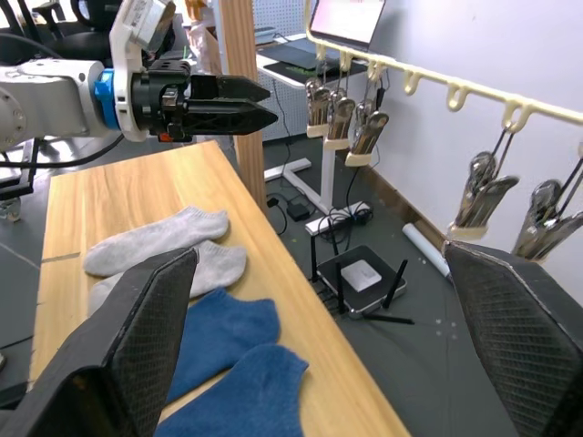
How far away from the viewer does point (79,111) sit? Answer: 284 millimetres
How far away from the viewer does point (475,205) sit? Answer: 226 millimetres
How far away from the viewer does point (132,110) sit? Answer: 278 millimetres
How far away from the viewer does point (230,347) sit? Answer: 364 millimetres
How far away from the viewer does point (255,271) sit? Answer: 451 millimetres
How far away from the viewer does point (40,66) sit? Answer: 279 millimetres
